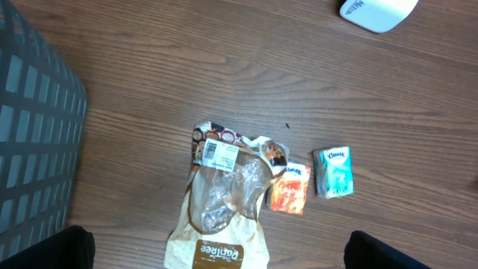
forward gap from the jaw tips along the approach axis to the grey slatted basket at column 20, row 98 = 13.1 centimeters.
jaw alignment to the grey slatted basket at column 20, row 98 = Left: 15.4 centimeters, up: 1.6 centimeters.
axial distance tip to the tan bread bag at column 217, row 248 = 20.3 centimeters.
forward gap from the jaw tips along the approach axis to the white barcode label at column 220, row 152 = 26.7 centimeters.
the tan bread bag at column 217, row 248 above/below tool axis (wrist cam) = Down: 21.9 centimeters.
lateral move to align with the white barcode label at column 220, row 152 = Right: 0.4 centimeters.
